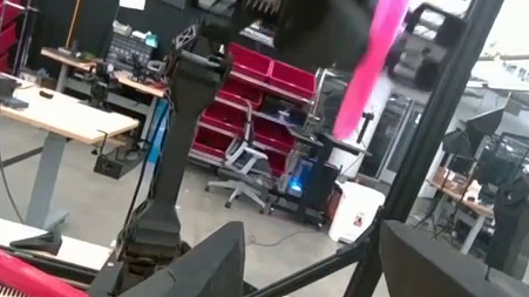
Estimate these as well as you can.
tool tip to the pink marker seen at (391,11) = 11.1cm.
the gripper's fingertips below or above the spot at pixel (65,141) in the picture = Below.
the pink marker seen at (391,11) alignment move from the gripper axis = 3.7cm right; 6.6cm up.
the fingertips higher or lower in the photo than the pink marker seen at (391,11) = Lower.
